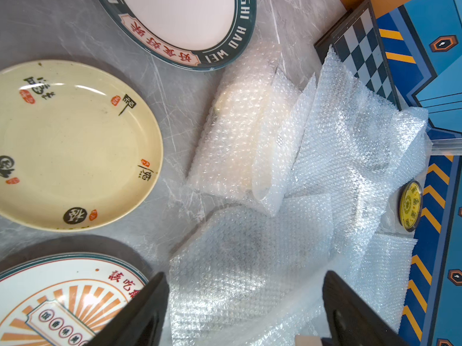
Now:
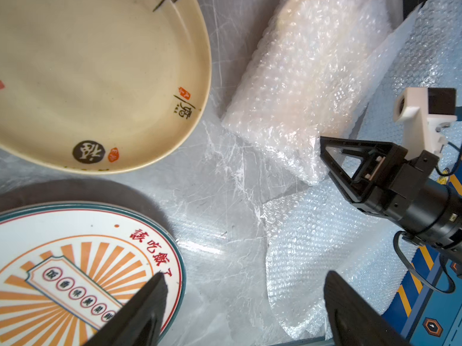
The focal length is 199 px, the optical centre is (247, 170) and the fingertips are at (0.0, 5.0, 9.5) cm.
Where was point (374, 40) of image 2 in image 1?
[290, 100]
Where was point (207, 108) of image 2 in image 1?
[166, 169]
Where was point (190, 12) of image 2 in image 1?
[143, 111]
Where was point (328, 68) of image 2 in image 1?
[264, 125]
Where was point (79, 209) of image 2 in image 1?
[68, 259]
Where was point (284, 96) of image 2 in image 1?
[230, 156]
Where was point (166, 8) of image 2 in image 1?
[125, 113]
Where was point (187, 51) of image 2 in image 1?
[142, 135]
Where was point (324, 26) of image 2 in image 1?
[251, 101]
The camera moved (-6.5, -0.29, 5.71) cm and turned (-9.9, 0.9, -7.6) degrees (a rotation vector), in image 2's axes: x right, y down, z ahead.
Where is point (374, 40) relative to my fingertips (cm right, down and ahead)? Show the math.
Same point in image 1: (290, 100)
Lens distortion: small
Without the rotation = (290, 100) rotated by (9.9, -0.9, 7.6) degrees = (302, 66)
Shift in x = 302 - 374 = -72 px
Pixels from centre = 302 - 247 = 55 px
Depth = (focal length × move right - pixels from centre × move ahead) / shift = (199 × (-6.5) - 55 × 5.71) / (-72) = (-1293.5 - 314.05) / (-72) = -1607.55 / (-72) = 22.3 cm
Right of the camera ≈ 14.4 cm
Down from the camera ≈ -13.8 cm
From the fingertips = (right, down, depth) - fingertips = (14.4, -13.8, 22.3) - (0.0, 5.0, 9.5) = (14.4, -18.8, 12.8) cm
Would closing now pinch that exact spot? no
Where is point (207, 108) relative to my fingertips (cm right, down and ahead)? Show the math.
Same point in image 1: (166, 169)
Lens distortion: small
Without the rotation = (166, 169) rotated by (9.9, -0.9, 7.6) degrees = (164, 123)
Shift in x = 164 - 207 = -43 px
Pixels from centre = 164 - 247 = -83 px
Depth = (focal length × move right - pixels from centre × move ahead) / shift = (199 × (-6.5) - (-83) × 5.71) / (-43) = (-1293.5 - (-473.93)) / (-43) = -819.57 / (-43) = 19.1 cm
Right of the camera ≈ -3.8 cm
Down from the camera ≈ -5.5 cm
From the fingertips = (right, down, depth) - fingertips = (-3.8, -5.5, 19.1) - (0.0, 5.0, 9.5) = (-3.8, -10.5, 9.6) cm
Would closing now pinch that exact spot? no
